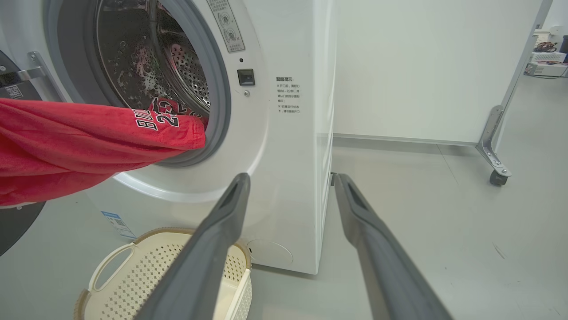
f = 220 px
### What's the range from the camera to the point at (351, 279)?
Roughly 494 mm.

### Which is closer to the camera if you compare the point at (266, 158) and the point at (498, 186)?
The point at (266, 158).

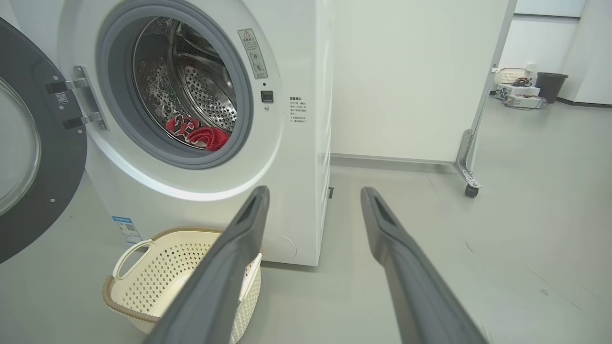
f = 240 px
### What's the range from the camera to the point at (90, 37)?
Roughly 406 mm.

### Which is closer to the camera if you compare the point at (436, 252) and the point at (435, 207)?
The point at (436, 252).

